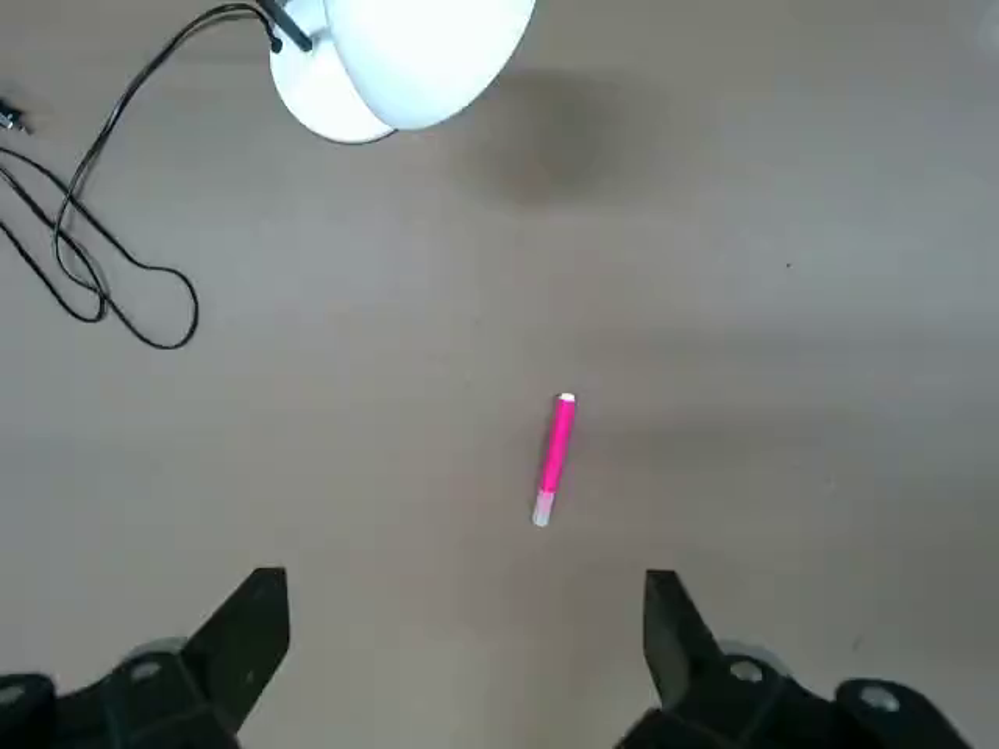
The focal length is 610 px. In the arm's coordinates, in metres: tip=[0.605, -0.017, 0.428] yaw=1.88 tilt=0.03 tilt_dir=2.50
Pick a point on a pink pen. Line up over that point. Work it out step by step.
Pink pen: pixel (553, 459)
Spot straight below the gripper: (490, 387)
Error right in the image ≈ 0.060 m
Error up in the image ≈ -0.069 m
Image right, in the arm's axes = (cos(yaw), sin(yaw)) = (cos(1.88), sin(1.88)) = (-0.304, 0.953)
Image up, in the arm's axes = (-sin(yaw), cos(yaw)) = (-0.953, -0.304)
Move = error right × image right + error up × image up = 0.060 × (-0.304, 0.953) + (-0.069) × (-0.953, -0.304) = (0.048, 0.078) m
Goal = tip + move = (0.605, -0.017) + (0.048, 0.078) = (0.653, 0.061) m
Distance to move = √(0.048² + 0.078²) = 0.092 m
Already lined up (within 0.02 m)? 0.092 ≥ 0.02, so no
